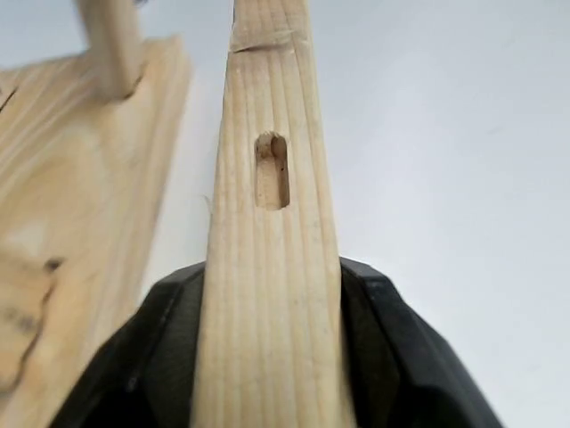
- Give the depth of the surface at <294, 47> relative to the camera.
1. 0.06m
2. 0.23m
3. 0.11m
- 3.
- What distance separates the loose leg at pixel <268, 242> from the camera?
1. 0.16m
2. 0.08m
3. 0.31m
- 2.
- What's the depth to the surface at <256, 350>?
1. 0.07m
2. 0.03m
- 1.
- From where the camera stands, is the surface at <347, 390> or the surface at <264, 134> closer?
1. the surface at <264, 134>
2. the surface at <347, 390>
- 2.
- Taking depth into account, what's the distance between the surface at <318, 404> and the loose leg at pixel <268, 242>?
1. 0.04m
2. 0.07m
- 1.
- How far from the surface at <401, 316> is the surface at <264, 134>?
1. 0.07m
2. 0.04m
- 1.
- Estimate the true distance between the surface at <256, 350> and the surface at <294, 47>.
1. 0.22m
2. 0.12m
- 2.
